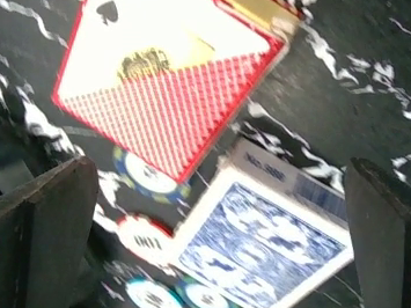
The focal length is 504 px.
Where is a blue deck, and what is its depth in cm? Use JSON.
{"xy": [263, 233], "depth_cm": 21.8}
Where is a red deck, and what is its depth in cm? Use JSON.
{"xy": [164, 75], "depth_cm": 17.9}
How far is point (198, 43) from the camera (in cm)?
16.5
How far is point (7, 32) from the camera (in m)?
0.223
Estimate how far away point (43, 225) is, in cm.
10.9
